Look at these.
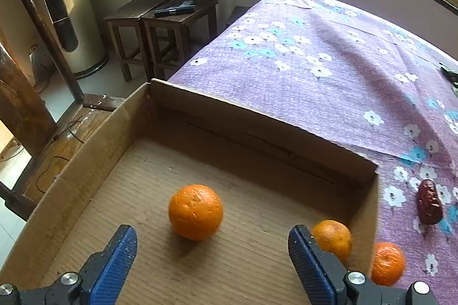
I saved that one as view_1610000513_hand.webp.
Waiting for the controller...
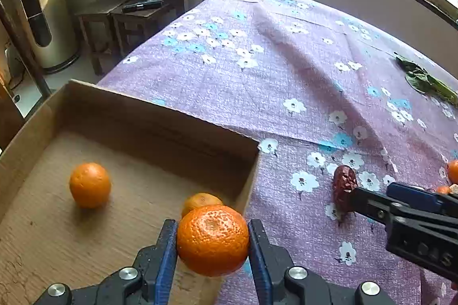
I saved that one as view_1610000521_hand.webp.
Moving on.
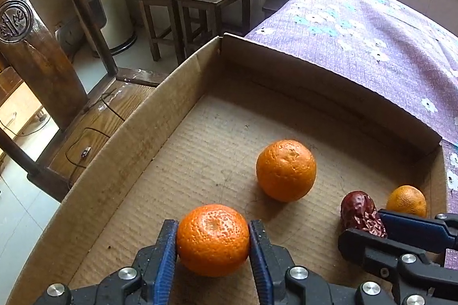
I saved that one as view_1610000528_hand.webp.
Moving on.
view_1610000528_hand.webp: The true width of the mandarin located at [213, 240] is 33 millimeters.
